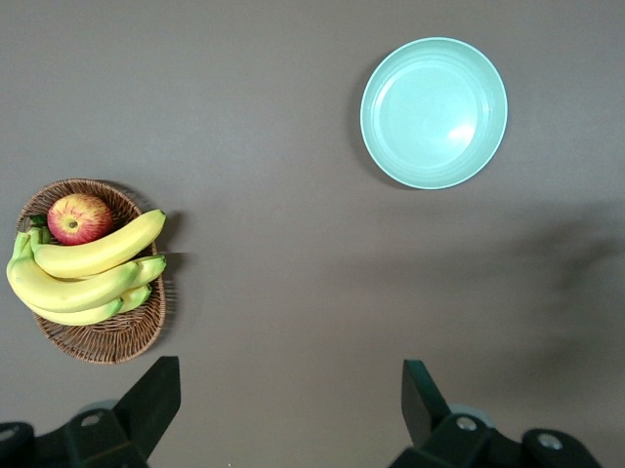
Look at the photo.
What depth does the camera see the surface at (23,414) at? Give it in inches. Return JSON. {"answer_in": 24.4}
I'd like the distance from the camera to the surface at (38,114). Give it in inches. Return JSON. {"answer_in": 21.2}
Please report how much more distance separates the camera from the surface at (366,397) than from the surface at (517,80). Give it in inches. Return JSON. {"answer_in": 3.3}
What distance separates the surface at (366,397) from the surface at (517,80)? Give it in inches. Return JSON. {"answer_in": 20.6}
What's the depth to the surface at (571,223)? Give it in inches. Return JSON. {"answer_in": 21.8}
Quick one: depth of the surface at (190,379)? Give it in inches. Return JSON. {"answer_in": 23.9}
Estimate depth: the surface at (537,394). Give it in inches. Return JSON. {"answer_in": 23.6}
